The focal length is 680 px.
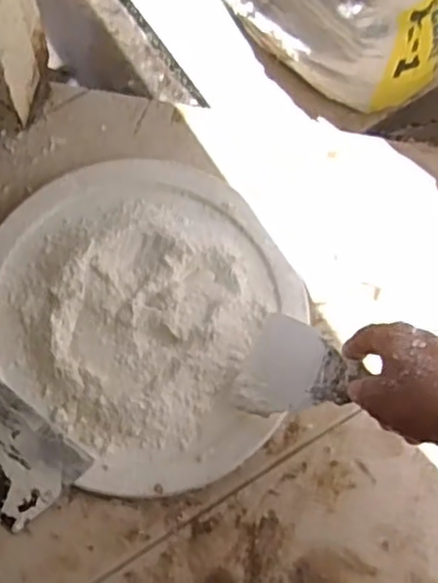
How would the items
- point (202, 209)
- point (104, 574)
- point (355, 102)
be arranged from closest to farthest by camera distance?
point (104, 574), point (202, 209), point (355, 102)

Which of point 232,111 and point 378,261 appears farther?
point 232,111

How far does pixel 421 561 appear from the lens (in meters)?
0.59

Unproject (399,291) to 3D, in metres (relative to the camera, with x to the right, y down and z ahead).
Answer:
(0.169, 0.001, 0.659)

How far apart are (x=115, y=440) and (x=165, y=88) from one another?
0.41 meters

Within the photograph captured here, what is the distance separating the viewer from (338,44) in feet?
2.19

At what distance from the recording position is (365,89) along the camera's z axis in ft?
2.31

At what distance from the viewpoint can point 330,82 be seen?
71.3 centimetres

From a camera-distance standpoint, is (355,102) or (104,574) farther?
(355,102)

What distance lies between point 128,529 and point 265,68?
50.9cm

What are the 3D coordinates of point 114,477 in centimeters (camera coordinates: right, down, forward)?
(-8.8, 15.7, 55.8)

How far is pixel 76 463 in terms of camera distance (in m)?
0.55

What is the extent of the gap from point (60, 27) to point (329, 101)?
0.33m

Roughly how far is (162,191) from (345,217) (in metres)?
0.18

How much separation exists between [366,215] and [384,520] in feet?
0.92

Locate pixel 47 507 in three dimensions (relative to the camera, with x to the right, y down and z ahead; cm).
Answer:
(-14.5, 18.3, 55.4)

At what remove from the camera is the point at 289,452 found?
60.3 cm

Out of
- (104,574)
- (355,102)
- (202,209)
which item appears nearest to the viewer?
(104,574)

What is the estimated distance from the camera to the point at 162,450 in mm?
579

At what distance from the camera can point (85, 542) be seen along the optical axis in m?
0.56

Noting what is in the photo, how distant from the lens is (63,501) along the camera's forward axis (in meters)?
0.57

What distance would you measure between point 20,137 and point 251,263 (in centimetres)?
26.4

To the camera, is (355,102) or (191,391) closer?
(191,391)
